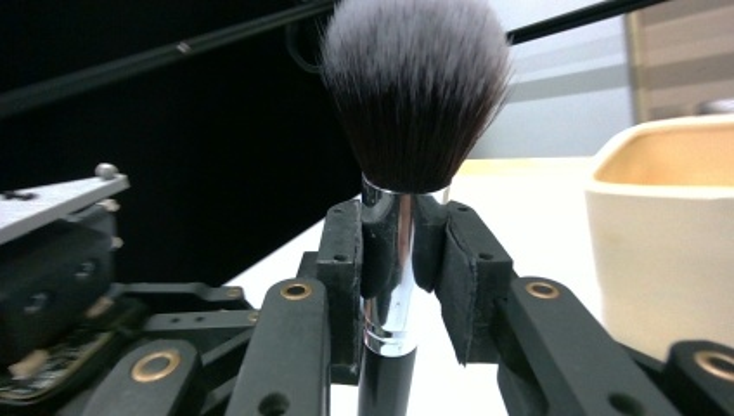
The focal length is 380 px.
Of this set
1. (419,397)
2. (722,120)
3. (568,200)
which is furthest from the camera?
(568,200)

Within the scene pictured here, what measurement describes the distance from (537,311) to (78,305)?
154mm

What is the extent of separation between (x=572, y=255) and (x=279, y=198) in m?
1.292

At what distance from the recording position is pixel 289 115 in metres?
1.483

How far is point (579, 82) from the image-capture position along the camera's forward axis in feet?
4.304

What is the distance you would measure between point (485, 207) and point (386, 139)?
374 millimetres

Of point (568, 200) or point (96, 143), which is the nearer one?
point (568, 200)

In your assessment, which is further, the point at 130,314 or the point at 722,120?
the point at 722,120

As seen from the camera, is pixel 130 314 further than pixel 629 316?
No

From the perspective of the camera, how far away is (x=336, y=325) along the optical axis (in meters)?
0.073

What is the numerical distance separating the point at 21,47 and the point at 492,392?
1.333 meters

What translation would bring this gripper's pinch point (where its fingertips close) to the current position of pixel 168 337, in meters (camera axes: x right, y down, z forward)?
(-0.084, 0.043, 0.030)

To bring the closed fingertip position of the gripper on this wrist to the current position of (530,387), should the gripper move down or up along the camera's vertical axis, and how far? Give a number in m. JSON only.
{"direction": "down", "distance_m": 0.024}

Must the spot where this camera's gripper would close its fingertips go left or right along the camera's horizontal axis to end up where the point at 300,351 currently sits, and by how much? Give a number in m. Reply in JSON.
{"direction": "left", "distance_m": 0.018}

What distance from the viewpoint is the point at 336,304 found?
0.237 ft

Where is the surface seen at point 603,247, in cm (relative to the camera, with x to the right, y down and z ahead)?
(11.7, 1.9, 18.4)

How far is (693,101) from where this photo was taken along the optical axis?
1.132 meters

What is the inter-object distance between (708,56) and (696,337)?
1.301 m

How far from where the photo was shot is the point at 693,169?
20.5cm

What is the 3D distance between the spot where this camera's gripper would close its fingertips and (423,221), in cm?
3.1

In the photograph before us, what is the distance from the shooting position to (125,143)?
1129 mm

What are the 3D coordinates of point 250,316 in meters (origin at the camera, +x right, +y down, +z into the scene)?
(-0.046, 0.043, 0.150)

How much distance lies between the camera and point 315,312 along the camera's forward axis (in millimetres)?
60

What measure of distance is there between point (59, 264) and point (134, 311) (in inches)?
1.30

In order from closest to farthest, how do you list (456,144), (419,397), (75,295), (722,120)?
(456,144) → (75,295) → (722,120) → (419,397)

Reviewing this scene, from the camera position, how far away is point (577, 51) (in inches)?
49.81

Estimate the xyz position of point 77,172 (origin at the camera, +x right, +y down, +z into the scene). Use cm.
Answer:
(-82.4, -10.0, 106.3)
